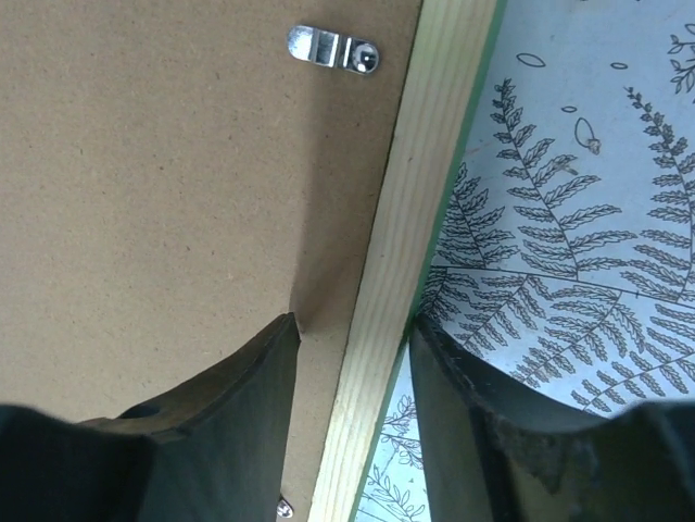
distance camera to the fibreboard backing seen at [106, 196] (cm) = 17.1
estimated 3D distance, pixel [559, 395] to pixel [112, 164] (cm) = 16.7
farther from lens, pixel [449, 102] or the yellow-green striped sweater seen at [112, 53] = not found
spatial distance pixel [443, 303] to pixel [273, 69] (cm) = 8.5
